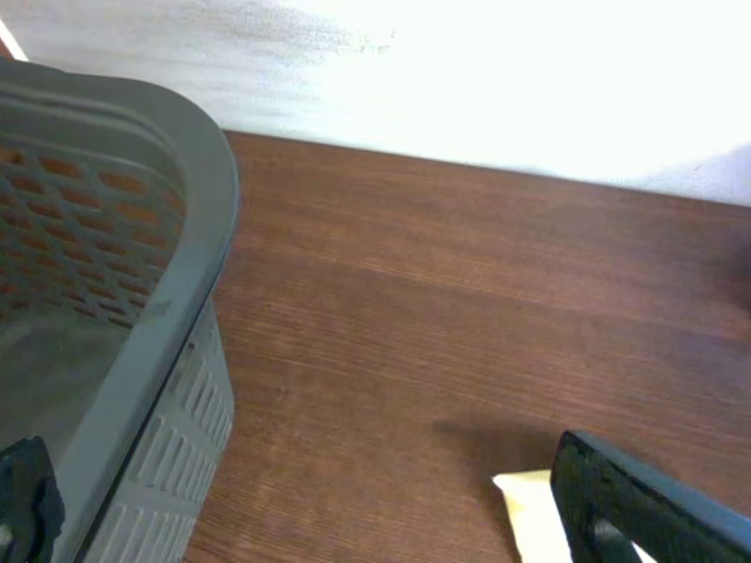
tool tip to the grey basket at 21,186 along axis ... 21.8 centimetres
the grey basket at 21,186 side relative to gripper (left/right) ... Left
